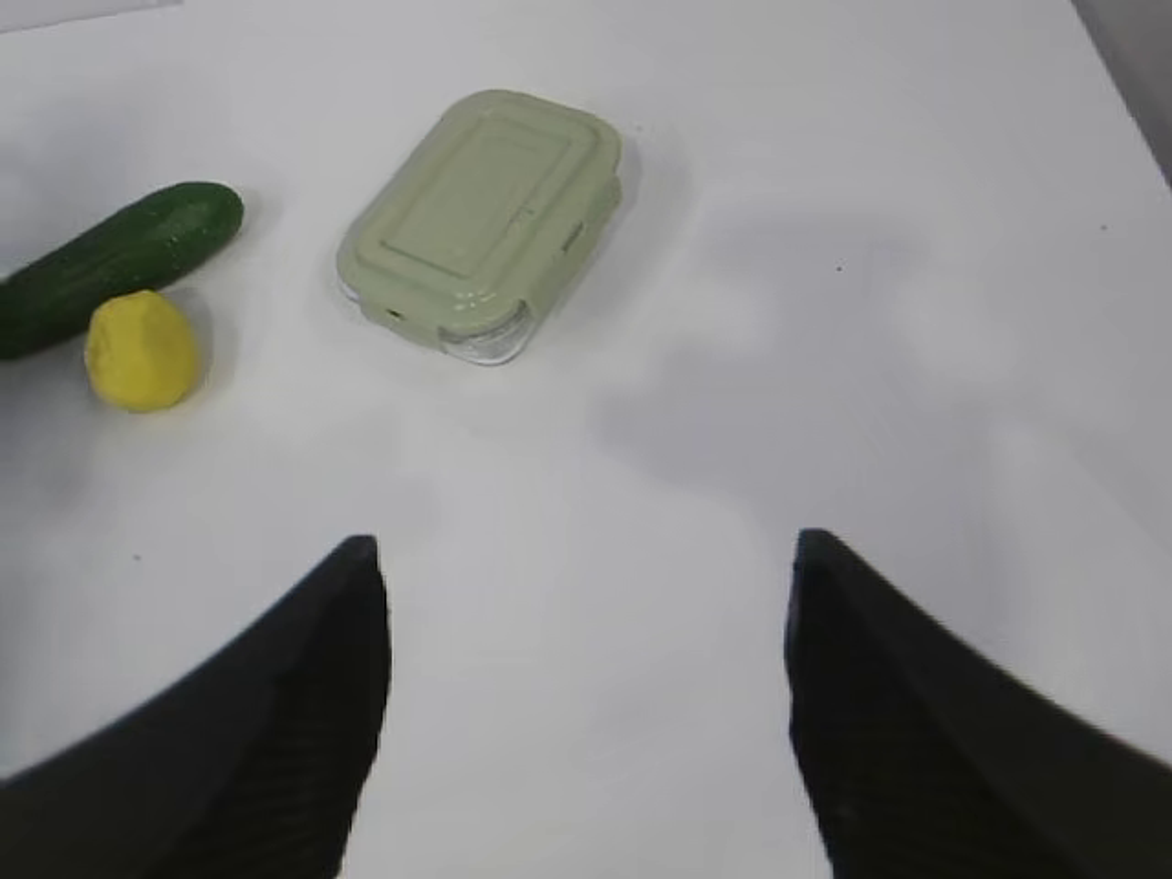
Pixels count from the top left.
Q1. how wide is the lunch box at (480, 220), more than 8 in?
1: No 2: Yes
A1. 1

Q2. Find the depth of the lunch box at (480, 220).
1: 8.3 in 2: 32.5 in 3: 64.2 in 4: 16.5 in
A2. 4

